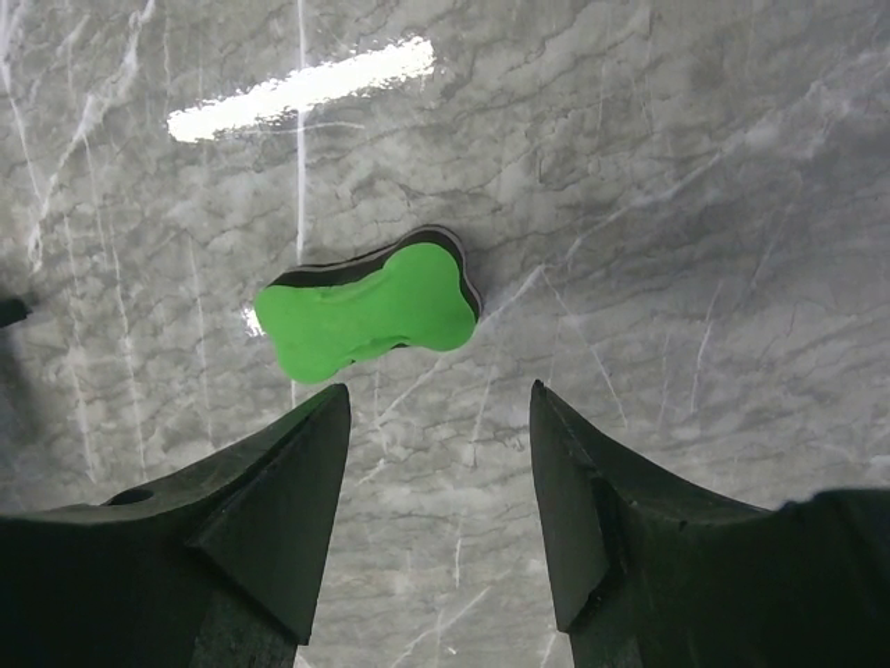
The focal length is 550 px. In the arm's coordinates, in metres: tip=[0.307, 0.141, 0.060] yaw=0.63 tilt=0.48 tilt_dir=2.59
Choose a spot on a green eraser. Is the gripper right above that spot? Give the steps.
Green eraser: at (328, 316)
Spot straight below the gripper: (459, 349)
Gap right in the image ≈ -0.044 m
Gap up in the image ≈ 0.008 m
Image right, in the arm's axes = (cos(yaw), sin(yaw)) = (cos(0.63), sin(0.63)) = (0.808, 0.589)
Image up, in the arm's axes = (-sin(yaw), cos(yaw)) = (-0.589, 0.808)
Move = gap right * image right + gap up * image up = -0.044 * (0.808, 0.589) + 0.008 * (-0.589, 0.808) = (-0.040, -0.019) m
Target = tip + move = (0.307, 0.141) + (-0.040, -0.019) = (0.267, 0.122) m
Length of the move = sqrt((-0.040)^2 + (-0.019)^2) = 0.044 m
Lined up (within 0.02 m)? 0.044 >= 0.02, so no
